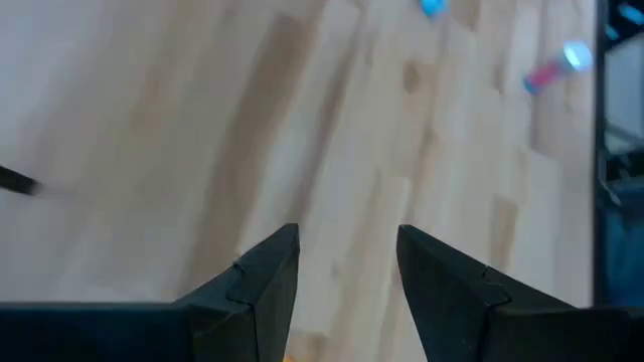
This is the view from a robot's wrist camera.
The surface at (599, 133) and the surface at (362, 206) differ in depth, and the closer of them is the surface at (362, 206).
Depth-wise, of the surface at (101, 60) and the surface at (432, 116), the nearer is the surface at (101, 60).
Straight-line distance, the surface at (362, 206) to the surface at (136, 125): 20.0 cm.
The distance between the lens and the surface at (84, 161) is 24.1 cm.
